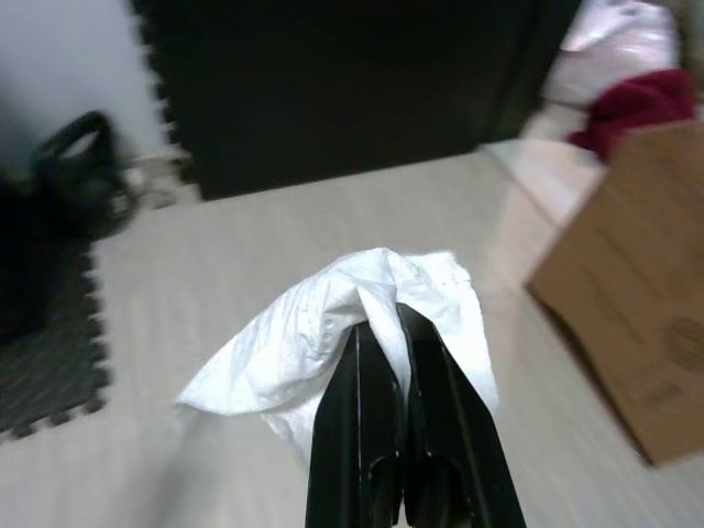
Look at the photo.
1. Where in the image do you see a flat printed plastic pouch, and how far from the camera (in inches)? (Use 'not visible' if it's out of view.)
not visible
